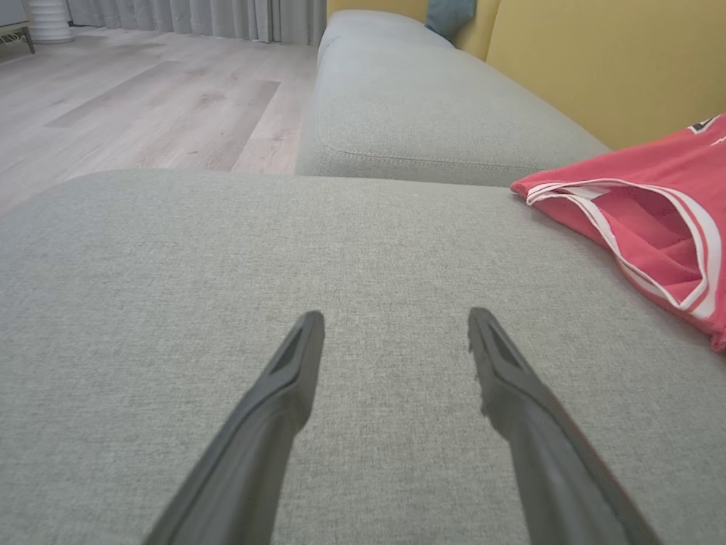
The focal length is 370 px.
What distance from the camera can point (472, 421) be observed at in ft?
0.53

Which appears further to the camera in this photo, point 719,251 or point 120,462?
point 719,251

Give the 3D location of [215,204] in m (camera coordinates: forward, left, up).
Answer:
(0.315, 0.120, 0.055)

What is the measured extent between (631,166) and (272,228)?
0.30m

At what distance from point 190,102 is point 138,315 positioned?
1.82 meters

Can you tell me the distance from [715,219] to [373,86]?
619 millimetres

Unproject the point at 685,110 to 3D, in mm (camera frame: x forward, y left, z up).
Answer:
(539, -510, 258)

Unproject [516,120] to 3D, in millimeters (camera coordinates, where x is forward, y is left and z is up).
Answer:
(627, -265, 263)

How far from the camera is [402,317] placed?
0.21m

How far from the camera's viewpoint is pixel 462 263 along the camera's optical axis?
0.834 feet

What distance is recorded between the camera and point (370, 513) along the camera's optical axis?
13.5 cm

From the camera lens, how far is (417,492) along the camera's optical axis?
14.0 centimetres

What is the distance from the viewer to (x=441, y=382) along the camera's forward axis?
0.18m

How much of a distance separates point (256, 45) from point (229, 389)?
3449mm

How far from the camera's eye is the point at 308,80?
224.1 cm

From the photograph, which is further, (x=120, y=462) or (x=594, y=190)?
(x=594, y=190)

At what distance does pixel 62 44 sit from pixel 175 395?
3344mm

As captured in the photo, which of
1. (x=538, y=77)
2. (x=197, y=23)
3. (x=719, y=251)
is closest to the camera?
(x=719, y=251)

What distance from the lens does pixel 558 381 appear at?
0.18m

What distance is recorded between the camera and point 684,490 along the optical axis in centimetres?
14.0

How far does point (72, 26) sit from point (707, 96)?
417.0cm

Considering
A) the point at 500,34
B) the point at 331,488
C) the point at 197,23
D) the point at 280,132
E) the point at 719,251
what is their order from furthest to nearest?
1. the point at 197,23
2. the point at 280,132
3. the point at 500,34
4. the point at 719,251
5. the point at 331,488

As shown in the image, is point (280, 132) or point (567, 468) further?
point (280, 132)
